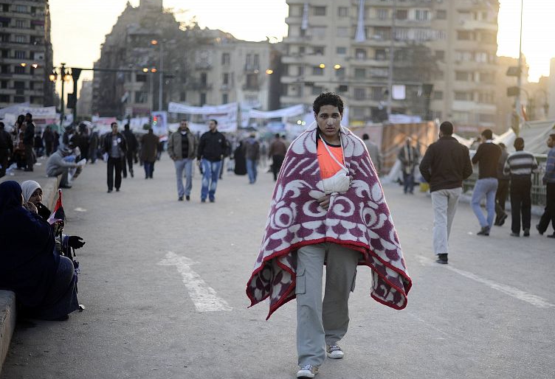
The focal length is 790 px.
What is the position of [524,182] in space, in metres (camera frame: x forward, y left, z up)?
(14.20, -4.46, 0.13)

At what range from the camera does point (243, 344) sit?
5.60 meters

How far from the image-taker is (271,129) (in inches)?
2717

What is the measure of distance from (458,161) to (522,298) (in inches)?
110

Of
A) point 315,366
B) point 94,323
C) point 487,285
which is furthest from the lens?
point 487,285

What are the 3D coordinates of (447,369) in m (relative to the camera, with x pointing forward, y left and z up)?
(5.10, -1.11, -1.17)

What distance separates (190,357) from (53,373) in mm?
886

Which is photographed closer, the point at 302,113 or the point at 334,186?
the point at 334,186

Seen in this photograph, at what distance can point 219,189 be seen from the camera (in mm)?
23125

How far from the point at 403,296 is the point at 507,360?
91 centimetres

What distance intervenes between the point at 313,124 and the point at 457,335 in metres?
2.14

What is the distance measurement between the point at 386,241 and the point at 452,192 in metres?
5.26

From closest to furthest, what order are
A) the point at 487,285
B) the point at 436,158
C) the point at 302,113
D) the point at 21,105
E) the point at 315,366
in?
the point at 315,366 < the point at 487,285 < the point at 436,158 < the point at 21,105 < the point at 302,113

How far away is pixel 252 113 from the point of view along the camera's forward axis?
52803 mm

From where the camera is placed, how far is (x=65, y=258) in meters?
6.22

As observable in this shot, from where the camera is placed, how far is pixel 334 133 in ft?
16.6

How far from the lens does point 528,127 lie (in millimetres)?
26540

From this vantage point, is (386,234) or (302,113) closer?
(386,234)

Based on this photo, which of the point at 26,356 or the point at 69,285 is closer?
the point at 26,356

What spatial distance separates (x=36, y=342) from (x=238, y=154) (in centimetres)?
2571

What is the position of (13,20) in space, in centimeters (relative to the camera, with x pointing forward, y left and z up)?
(1508, 506, 325)

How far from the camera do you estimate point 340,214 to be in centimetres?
490

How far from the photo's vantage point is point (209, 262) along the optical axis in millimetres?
9356
